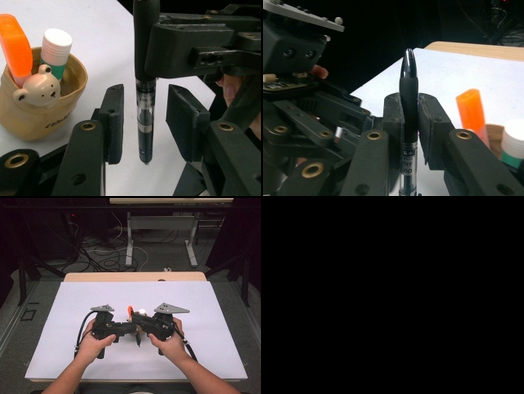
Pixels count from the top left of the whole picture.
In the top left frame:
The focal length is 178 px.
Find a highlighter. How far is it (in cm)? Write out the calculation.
Location: (14, 48)
Opposite edges: (5, 14), (26, 77)
Size in pixels = sqrt((26 - 5)^2 + (77 - 14)^2) = 66 px
Actual size: about 4.7 cm
Depth = focal length * actual size / size in pixels = 178 * 4.7 / 66 = 12.7 cm
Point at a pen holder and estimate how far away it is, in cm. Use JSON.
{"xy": [37, 109], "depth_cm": 15.6}
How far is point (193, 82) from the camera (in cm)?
45.7
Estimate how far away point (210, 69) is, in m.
0.09
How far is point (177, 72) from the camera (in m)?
0.08
